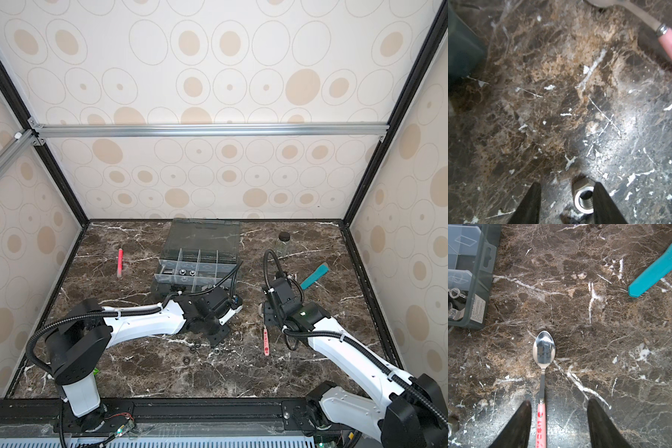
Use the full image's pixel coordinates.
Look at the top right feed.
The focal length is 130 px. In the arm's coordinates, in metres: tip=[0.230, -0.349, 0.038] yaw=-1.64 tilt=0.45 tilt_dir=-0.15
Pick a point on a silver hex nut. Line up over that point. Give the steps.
Silver hex nut: at (583, 198)
Where the gripper would land: (564, 173)
Offset right in the picture ≈ 0.017 m
Offset up in the picture ≈ -0.021 m
Picture right, in the arm's axes = (cos(yaw), sin(yaw)) = (cos(-1.64), sin(-1.64)) = (-0.069, -0.998)
Picture up, in the arm's axes = (-sin(yaw), cos(yaw)) = (0.998, -0.069)
Move = offset right * picture right + offset up * picture up = 0.017 * (-0.069, -0.998) + (-0.021) * (0.998, -0.069) = (-0.022, -0.016) m
Goal = tip + move = (0.230, -0.349) + (-0.022, -0.016) = (0.208, -0.365) m
Distance to move = sqrt((-0.022)^2 + (-0.016)^2) = 0.027 m
Already lined up (within 0.02 m)? 0.027 >= 0.02, so no
